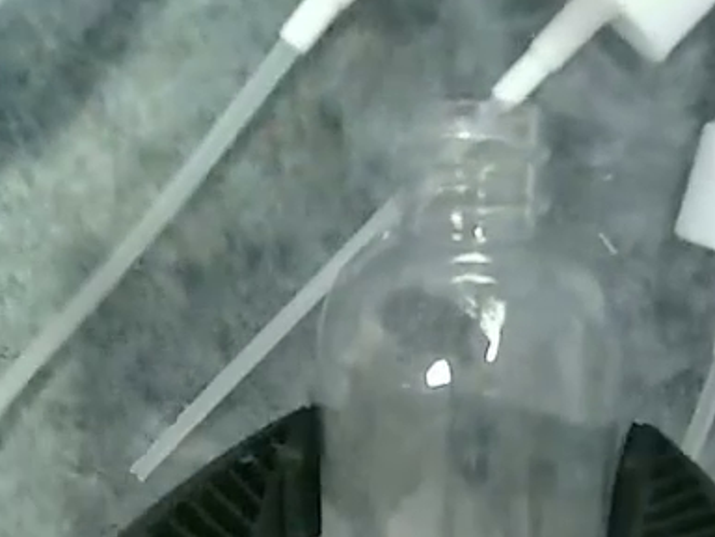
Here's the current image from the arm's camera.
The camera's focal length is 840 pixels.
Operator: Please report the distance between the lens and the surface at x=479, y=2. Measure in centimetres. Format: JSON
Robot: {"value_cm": 12.0}
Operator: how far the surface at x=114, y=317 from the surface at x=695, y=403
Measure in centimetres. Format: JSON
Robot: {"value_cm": 9.7}
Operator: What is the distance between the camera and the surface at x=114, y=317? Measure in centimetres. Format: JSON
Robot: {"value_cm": 13.8}
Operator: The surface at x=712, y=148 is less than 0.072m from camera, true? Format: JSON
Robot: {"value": false}
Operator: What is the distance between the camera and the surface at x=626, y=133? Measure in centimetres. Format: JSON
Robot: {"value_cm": 12.5}
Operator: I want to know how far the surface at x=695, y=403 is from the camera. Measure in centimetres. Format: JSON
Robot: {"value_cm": 13.8}
